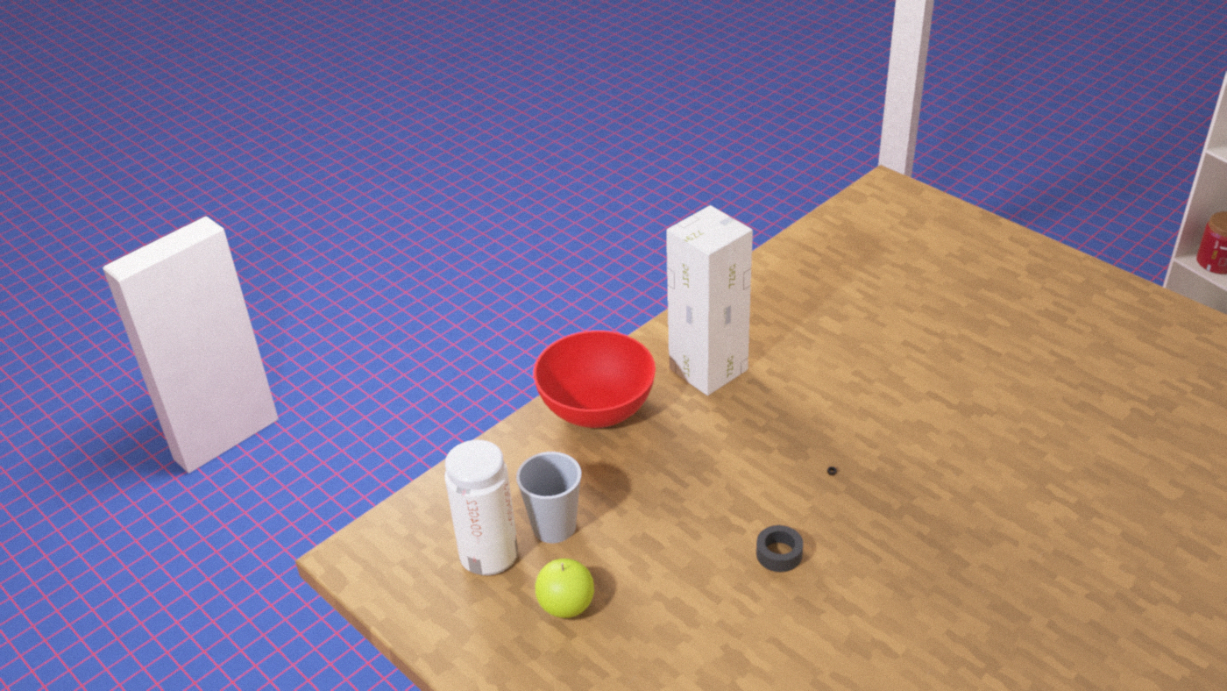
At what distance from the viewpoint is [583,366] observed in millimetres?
1581

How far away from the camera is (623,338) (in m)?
1.56

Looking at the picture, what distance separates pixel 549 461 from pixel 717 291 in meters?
0.28

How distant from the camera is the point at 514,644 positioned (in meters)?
1.29

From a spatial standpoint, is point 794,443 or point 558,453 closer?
point 558,453

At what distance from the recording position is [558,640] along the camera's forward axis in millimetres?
1293

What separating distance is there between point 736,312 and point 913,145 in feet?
5.46

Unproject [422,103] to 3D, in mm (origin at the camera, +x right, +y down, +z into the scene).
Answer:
(-596, -754, 4018)

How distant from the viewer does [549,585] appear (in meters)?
1.28

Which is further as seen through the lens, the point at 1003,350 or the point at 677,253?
the point at 1003,350

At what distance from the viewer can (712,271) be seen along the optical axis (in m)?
1.44

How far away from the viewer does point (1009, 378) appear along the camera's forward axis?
156.2 cm

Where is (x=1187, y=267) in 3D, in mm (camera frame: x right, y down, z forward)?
(1241, -169, 2777)

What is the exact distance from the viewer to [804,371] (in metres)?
1.59

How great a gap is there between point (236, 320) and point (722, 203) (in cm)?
140.4

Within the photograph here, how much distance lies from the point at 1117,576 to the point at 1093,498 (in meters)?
0.11

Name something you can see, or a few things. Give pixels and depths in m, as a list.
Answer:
- jar (481, 507): 1.287 m
- cup (550, 481): 1.402 m

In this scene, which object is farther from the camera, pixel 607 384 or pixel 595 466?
pixel 607 384
